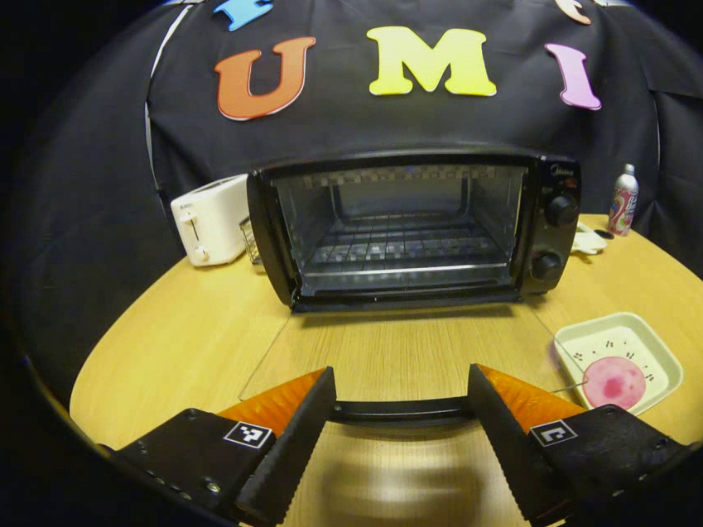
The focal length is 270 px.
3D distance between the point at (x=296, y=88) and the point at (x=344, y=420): 737 mm
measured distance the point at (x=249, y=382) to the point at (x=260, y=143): 617 mm
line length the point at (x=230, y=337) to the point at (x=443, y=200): 381 mm
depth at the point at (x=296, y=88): 524 mm
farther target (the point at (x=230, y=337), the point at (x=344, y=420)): The point at (x=230, y=337)
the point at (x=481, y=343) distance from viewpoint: 222 mm
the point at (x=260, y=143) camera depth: 592 mm
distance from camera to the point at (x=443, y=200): 394 mm
